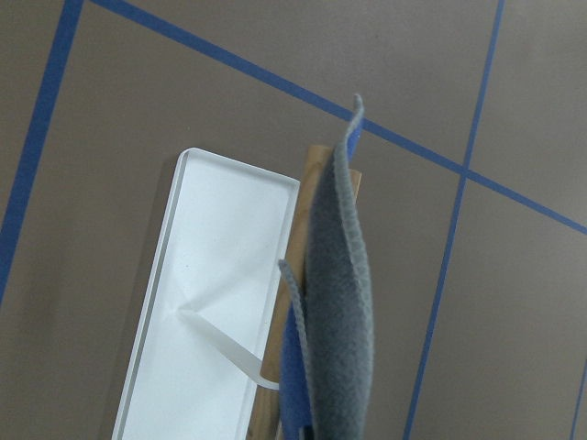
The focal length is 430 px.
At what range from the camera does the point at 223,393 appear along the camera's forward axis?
1.117 ft

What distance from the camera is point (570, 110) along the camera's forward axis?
1.967 feet

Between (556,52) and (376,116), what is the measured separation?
341 millimetres

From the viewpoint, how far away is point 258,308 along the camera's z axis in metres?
0.350

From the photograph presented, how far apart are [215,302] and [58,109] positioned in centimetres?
17.1

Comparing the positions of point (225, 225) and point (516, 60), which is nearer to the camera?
point (225, 225)

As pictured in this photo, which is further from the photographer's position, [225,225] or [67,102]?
[225,225]

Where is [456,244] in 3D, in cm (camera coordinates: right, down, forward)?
(18.6, 2.5, 48.8)

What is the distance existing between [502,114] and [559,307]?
12.55 inches

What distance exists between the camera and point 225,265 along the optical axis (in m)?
0.331

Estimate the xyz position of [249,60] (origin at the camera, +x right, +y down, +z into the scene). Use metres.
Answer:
(-0.035, -0.125, 0.329)

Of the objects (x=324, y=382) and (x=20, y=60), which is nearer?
(x=324, y=382)

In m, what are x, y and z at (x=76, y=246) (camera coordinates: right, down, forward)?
(-0.141, 0.015, 0.276)

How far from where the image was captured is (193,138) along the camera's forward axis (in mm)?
311

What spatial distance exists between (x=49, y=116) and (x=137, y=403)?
0.665 feet

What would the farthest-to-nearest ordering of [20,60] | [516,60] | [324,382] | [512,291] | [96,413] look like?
[512,291], [516,60], [96,413], [20,60], [324,382]

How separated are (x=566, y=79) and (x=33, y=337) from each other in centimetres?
68.4

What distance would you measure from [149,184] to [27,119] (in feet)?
0.265

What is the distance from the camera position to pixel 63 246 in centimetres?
27.1

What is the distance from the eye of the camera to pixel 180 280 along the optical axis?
31.3 centimetres

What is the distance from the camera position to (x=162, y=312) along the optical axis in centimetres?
30.8

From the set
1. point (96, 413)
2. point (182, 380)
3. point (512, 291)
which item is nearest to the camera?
point (96, 413)

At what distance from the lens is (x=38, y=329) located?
26.8cm
